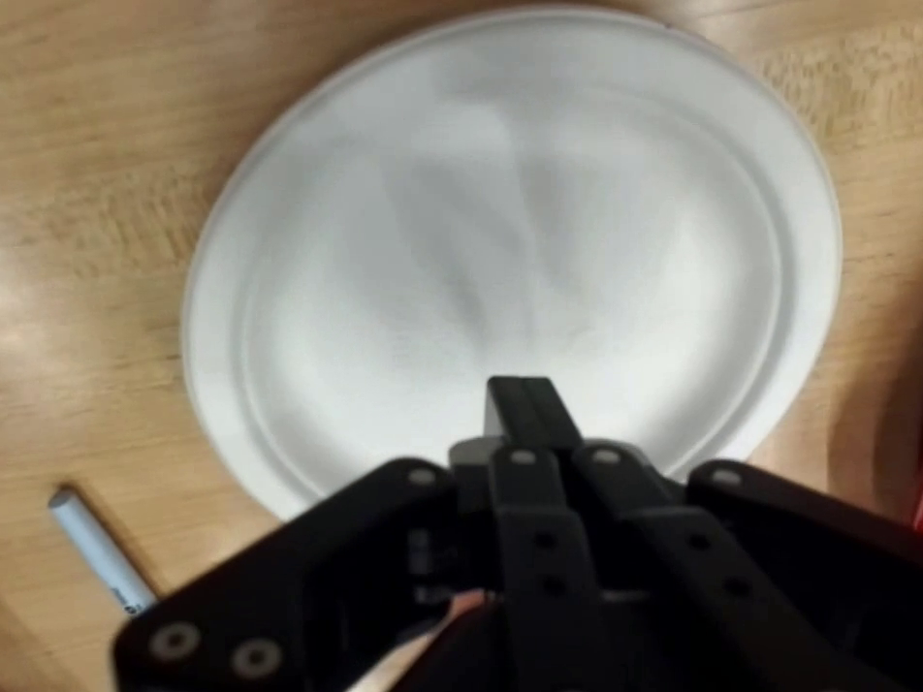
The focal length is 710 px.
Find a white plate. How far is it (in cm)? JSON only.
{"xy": [531, 204], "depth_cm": 16.4}
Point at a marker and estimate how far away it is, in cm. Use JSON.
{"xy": [109, 563], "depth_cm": 21.9}
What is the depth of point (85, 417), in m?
0.20
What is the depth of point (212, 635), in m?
0.09
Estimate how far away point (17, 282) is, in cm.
17.1
